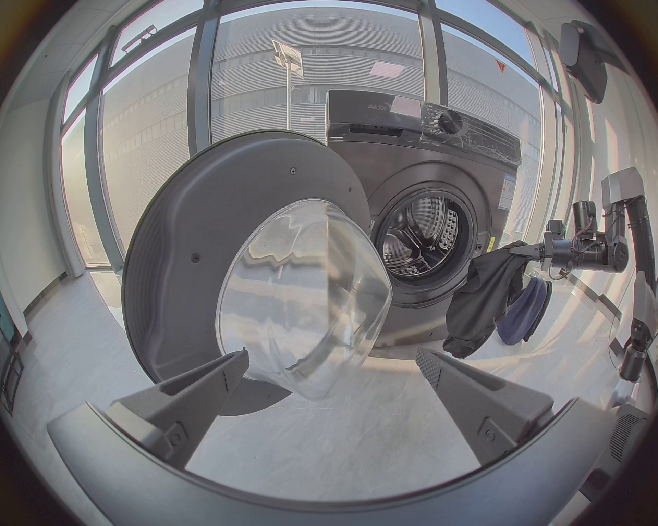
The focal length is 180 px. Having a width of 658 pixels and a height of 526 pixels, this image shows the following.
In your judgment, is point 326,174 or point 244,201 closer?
point 244,201

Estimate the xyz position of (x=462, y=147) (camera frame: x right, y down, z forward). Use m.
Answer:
(0.330, -0.285, 0.325)

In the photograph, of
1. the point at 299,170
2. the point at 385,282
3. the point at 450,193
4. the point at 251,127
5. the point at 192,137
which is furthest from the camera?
the point at 251,127

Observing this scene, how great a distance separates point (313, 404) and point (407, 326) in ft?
1.437

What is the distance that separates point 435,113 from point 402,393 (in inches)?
32.88

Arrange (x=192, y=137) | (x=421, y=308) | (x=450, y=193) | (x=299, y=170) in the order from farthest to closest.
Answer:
(x=192, y=137)
(x=421, y=308)
(x=450, y=193)
(x=299, y=170)

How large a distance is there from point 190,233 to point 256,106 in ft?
4.129

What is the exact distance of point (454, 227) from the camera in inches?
20.62

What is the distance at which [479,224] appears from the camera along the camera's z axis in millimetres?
435

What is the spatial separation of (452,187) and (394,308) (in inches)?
16.19

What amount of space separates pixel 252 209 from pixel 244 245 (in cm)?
3.4

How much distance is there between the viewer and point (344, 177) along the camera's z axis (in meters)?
0.255

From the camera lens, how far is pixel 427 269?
60.2cm

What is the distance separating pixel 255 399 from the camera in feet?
0.714

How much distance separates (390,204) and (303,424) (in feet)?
2.251

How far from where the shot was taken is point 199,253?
12.2cm

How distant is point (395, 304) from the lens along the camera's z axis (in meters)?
0.564

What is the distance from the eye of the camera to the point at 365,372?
0.594 metres

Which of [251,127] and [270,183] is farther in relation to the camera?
[251,127]

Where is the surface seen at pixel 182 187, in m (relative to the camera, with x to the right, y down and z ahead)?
(-0.107, -0.055, 0.101)

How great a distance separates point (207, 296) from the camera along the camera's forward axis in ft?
0.444

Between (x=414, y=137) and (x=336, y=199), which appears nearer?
(x=336, y=199)

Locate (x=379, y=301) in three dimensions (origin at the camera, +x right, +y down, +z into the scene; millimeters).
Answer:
(91, 72, 313)
